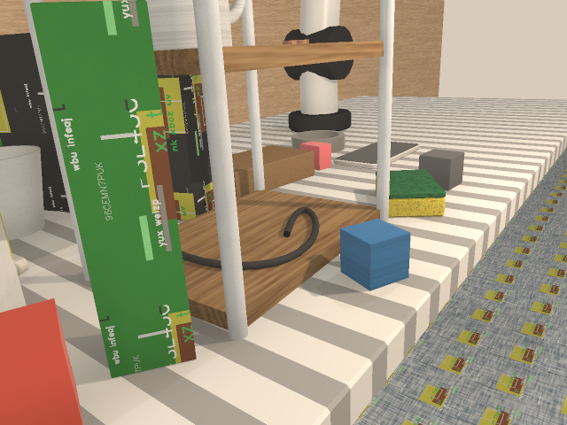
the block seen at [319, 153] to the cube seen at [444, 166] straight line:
18 cm
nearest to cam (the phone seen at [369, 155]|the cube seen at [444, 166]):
the cube
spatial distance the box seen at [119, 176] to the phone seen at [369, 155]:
53 cm
